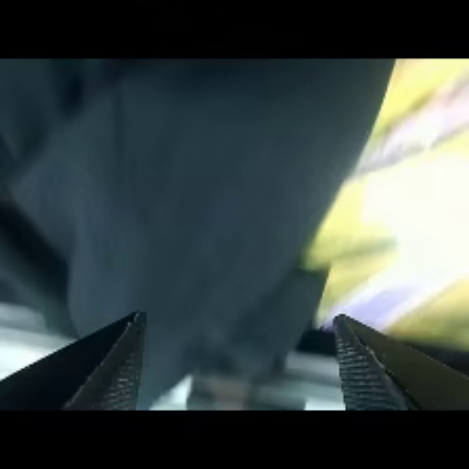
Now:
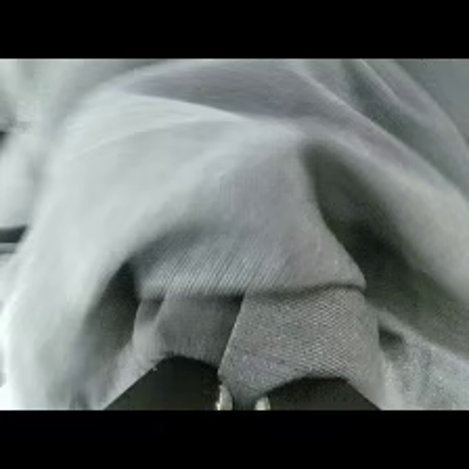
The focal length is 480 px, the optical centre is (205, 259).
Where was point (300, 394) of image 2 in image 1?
on the gripper
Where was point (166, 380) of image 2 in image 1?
on the gripper
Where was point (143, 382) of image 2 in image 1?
on the gripper
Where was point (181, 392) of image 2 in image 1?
on the gripper
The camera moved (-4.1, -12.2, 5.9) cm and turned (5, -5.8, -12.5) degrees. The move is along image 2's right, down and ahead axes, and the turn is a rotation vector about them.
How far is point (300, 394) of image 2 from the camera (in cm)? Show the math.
Same point in image 1: it moves with the camera, so can't triangulate
Estimated depth ≈ 11.0 cm
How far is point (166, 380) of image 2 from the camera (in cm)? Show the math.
Same point in image 1: it moves with the camera, so can't triangulate
Estimated depth ≈ 11.6 cm
